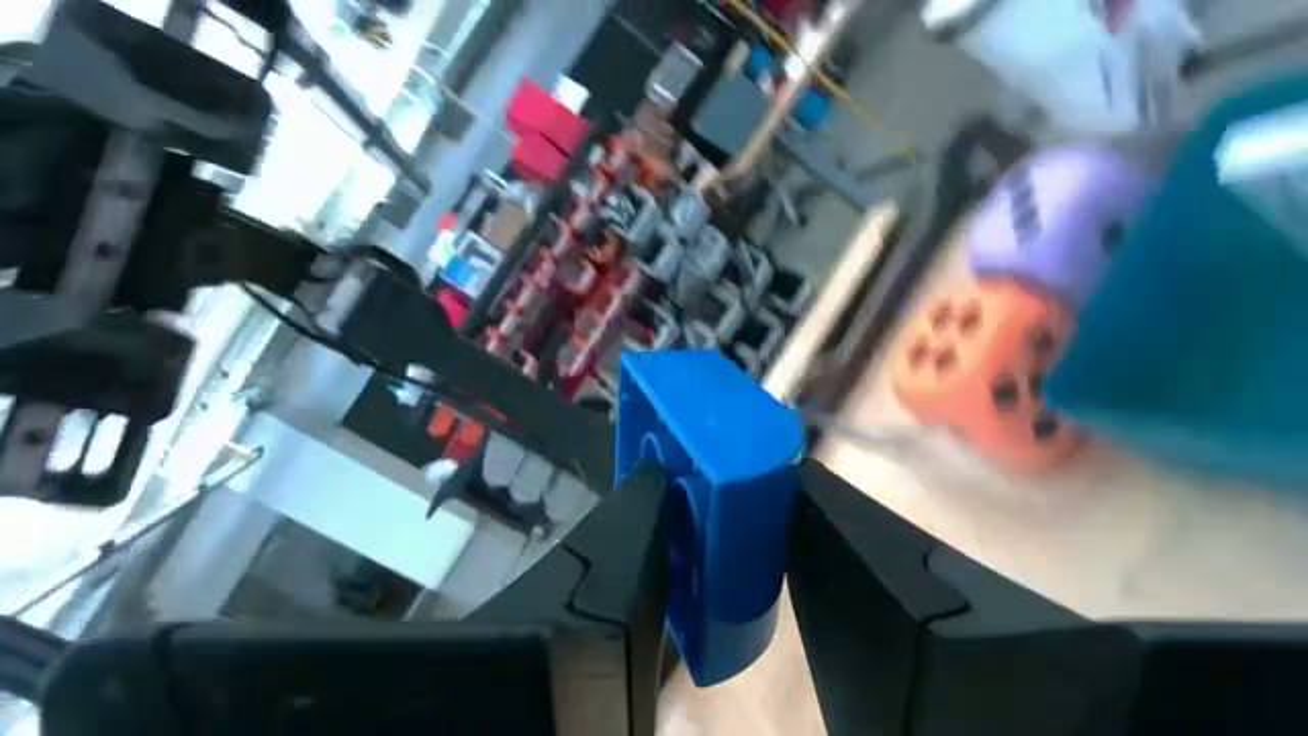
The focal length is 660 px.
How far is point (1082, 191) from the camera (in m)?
0.346
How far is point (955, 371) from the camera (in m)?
0.350
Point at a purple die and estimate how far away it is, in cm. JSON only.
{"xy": [1047, 227], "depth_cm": 35.0}
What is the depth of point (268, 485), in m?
4.857
